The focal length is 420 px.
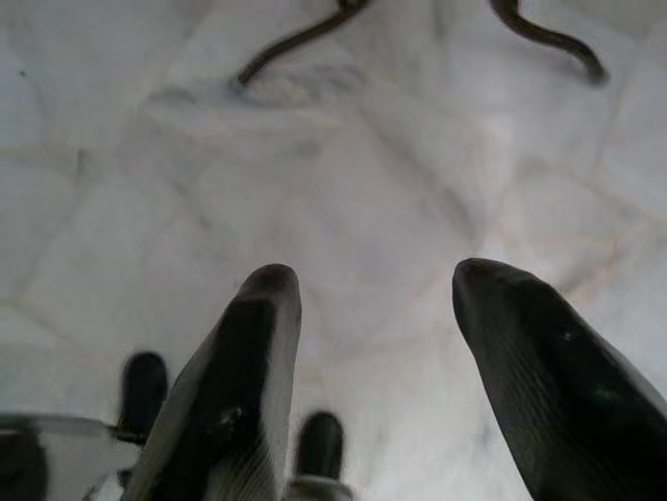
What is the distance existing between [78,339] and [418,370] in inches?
20.95

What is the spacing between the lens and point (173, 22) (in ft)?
2.744

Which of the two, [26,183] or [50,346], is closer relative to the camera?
[50,346]

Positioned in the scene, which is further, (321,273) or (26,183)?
(26,183)

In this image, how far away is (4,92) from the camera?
0.828 m

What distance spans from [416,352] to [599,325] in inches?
11.13

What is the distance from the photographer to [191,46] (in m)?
0.821

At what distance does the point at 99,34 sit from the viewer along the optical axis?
84.0cm

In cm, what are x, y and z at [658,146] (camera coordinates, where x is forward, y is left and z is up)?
(71.4, -55.3, 17.5)

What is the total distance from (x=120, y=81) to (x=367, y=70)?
48.4 cm

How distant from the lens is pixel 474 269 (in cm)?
9.8

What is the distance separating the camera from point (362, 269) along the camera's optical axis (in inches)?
26.21

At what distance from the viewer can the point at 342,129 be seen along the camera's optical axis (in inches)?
28.21

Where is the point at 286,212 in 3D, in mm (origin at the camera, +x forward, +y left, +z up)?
(687, 78, 59)

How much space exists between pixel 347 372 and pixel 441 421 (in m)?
0.153

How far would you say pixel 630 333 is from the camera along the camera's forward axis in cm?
63.1

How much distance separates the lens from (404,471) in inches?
23.80

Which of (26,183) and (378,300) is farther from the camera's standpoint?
(26,183)

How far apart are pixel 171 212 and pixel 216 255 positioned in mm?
110

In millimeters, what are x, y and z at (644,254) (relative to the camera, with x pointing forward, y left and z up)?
(653, -485, -7)

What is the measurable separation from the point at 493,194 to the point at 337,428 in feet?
1.452
